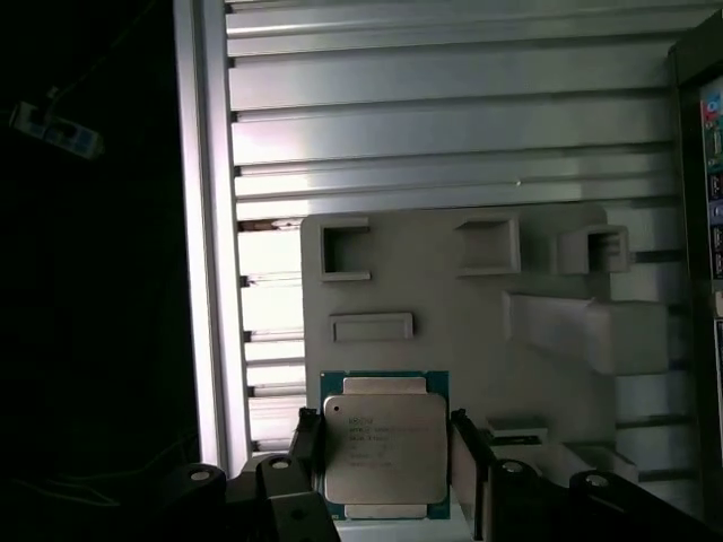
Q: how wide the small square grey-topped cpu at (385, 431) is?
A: I'd say 1.6 inches.
